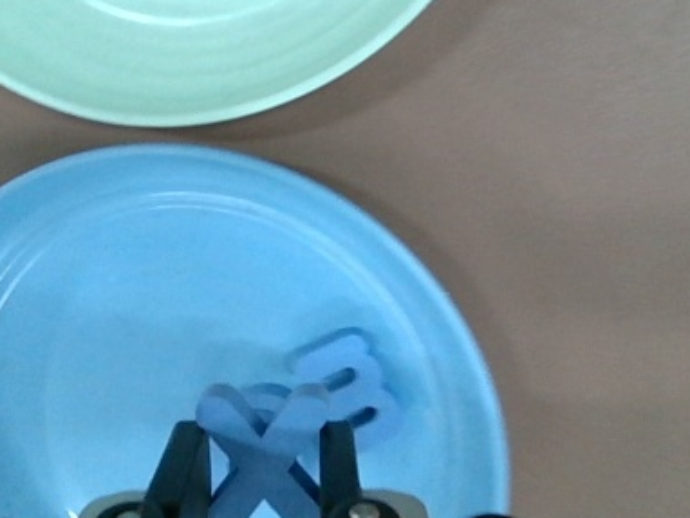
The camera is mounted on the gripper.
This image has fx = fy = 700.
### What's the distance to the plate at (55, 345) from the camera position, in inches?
Close to 10in.

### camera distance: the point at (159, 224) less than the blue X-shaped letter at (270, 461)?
nope

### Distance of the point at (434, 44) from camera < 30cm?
yep

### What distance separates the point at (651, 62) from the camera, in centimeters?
That's 21cm.

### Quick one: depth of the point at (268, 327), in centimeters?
24cm from the camera.

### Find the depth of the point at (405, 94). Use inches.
I'd say 9in.

